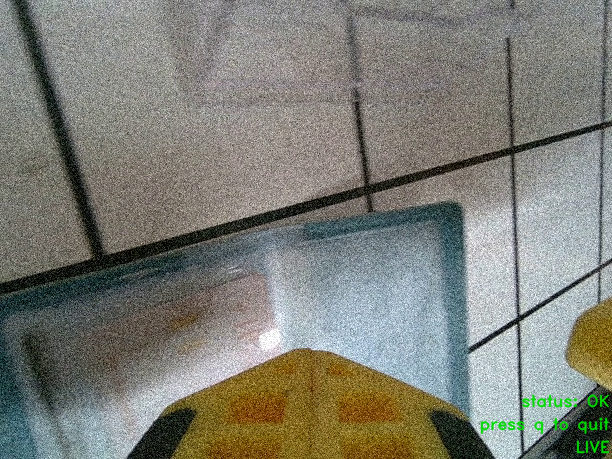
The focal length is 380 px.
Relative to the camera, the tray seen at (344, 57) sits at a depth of 5.5 inches.
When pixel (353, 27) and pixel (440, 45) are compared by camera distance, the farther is pixel (440, 45).
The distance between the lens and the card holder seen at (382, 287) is 5.8 inches.
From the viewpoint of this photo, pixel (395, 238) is 5.8 inches away.
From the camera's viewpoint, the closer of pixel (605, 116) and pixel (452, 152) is pixel (452, 152).
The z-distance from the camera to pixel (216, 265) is 4.9 inches.
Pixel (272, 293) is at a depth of 5.0 inches.
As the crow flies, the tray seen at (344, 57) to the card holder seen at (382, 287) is 3.5 inches.
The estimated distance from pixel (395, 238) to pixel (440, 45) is 3.5 inches.
